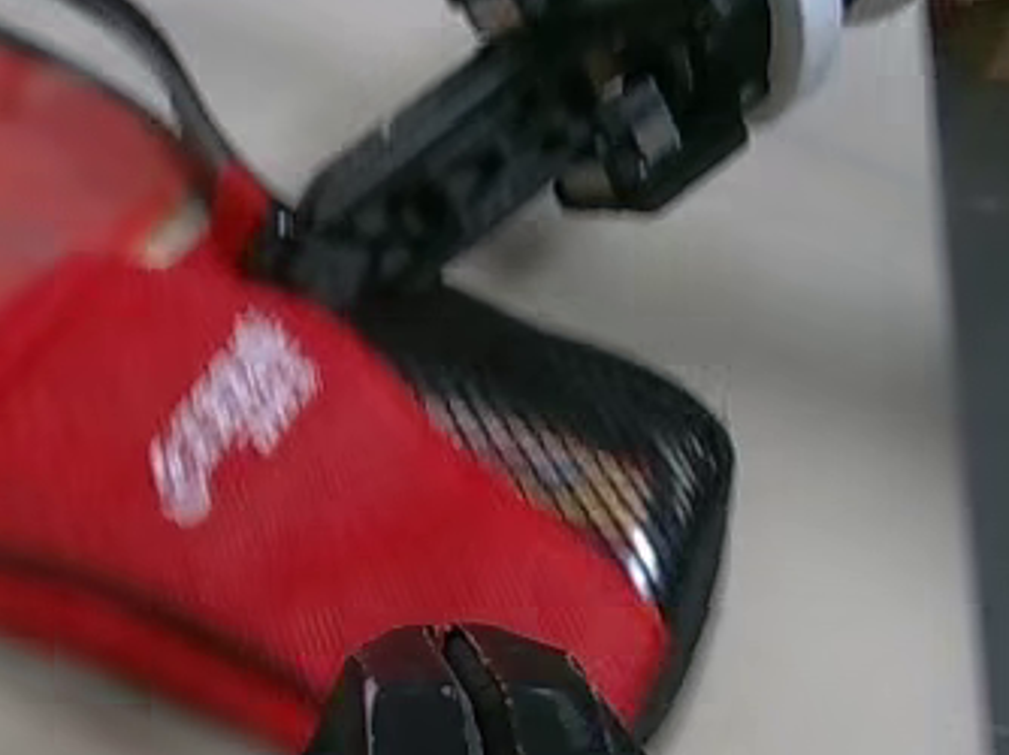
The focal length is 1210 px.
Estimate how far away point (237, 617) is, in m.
0.17
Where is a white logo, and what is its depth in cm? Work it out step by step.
Position in the image: (255, 391)
Edges: (189, 395), (267, 452)
Apparent span = √((267 − 189)² + (452 − 395)²) = 97 px
Physical span ≈ 1.6 cm
Depth = focal length × physical span ÷ apparent span = 1210 × 1.6 ÷ 97 = 20.0 cm
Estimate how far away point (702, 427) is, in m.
0.23
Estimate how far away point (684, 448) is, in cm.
22.2
